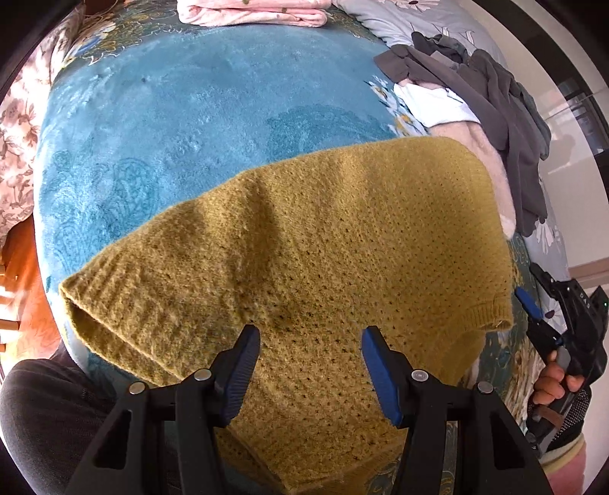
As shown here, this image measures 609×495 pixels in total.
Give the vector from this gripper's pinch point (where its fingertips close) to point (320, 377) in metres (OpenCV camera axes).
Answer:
(0.009, 0.037, 0.009)

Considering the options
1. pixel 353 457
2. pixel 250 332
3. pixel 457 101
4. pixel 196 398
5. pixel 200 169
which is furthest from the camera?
pixel 457 101

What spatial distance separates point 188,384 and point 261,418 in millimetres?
80

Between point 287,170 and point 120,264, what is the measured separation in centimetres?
12.1

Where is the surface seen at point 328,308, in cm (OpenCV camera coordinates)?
(1.3, 2.7, 15.0)

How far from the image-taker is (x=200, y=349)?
106 millimetres

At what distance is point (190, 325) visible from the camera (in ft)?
0.34

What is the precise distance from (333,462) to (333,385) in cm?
6.0

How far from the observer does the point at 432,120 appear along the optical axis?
0.28 m

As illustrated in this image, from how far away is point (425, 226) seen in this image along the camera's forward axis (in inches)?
7.07

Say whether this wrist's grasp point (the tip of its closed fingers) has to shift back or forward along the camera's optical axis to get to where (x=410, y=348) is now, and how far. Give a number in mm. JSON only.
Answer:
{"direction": "forward", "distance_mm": 29}

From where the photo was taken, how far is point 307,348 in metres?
0.14

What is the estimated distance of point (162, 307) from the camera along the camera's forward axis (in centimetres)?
9.6

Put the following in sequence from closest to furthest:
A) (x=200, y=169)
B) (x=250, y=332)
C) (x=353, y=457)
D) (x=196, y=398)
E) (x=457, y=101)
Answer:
(x=196, y=398), (x=250, y=332), (x=353, y=457), (x=200, y=169), (x=457, y=101)

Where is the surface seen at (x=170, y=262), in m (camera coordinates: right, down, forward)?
(-0.068, -0.002, 0.101)

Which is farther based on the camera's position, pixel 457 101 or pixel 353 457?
pixel 457 101

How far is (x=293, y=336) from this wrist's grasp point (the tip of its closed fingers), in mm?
15

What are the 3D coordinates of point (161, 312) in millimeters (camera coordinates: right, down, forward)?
(-70, 22, 95)

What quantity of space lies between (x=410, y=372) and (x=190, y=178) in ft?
0.63

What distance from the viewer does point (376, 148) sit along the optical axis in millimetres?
188

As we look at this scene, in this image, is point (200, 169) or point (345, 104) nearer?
point (200, 169)

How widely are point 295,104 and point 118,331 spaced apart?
10.42 inches

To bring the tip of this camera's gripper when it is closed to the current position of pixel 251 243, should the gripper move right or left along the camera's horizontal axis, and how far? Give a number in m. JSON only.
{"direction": "left", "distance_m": 0.032}

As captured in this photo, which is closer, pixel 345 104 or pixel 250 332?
pixel 250 332

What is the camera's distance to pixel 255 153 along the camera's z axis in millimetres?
184

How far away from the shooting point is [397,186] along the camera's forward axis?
181mm
